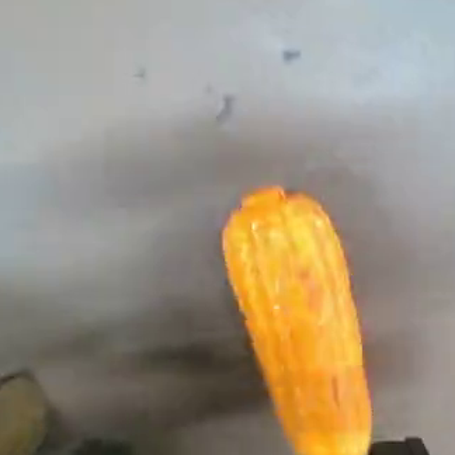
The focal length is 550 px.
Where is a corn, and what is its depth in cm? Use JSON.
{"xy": [288, 271], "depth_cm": 20.2}
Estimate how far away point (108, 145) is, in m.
0.234
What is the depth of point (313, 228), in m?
0.202
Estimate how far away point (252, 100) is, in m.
0.226
